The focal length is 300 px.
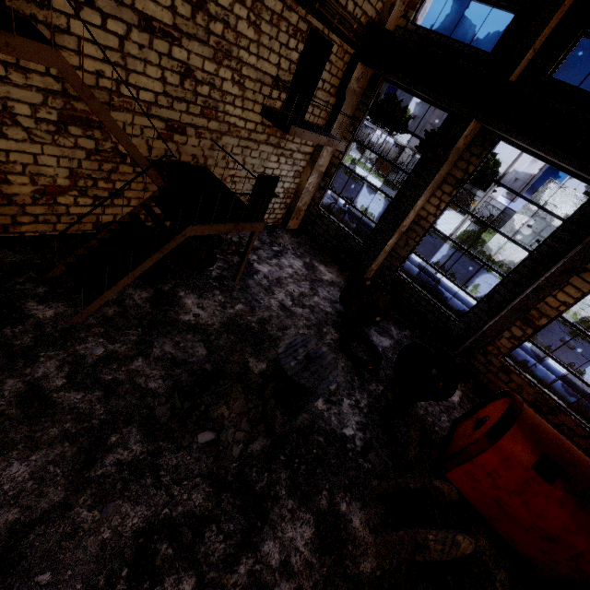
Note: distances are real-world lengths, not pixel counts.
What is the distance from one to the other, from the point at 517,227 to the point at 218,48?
1194 inches

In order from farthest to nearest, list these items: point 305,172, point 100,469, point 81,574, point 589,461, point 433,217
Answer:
point 305,172 > point 433,217 > point 589,461 > point 100,469 > point 81,574

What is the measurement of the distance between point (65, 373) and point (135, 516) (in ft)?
8.83

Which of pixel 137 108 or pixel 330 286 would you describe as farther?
pixel 330 286

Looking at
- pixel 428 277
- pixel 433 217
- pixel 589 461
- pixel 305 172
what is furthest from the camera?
pixel 428 277

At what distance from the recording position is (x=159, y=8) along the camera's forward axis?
5.91m

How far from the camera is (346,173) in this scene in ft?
98.3

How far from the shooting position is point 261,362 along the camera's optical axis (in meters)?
7.19

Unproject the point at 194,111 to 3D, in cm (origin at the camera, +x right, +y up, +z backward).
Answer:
(-263, 479, -768)

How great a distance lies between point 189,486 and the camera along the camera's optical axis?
4719 mm

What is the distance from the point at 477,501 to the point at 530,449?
1721 millimetres

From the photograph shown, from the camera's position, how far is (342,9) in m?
8.41

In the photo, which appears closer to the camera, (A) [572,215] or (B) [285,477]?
(B) [285,477]

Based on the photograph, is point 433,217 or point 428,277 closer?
point 433,217

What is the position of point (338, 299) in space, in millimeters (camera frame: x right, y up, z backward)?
(1617, -153, -10891)

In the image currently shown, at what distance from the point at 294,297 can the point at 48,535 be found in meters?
7.46

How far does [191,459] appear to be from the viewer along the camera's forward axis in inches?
197

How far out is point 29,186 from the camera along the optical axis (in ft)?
21.2

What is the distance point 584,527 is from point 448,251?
22.2m

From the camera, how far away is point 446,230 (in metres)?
30.7

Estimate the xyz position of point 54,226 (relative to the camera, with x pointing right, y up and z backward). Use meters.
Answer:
(-5.98, 1.71, -7.34)

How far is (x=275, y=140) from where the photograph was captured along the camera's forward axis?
10.1 m

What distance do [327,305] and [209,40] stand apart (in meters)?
7.80
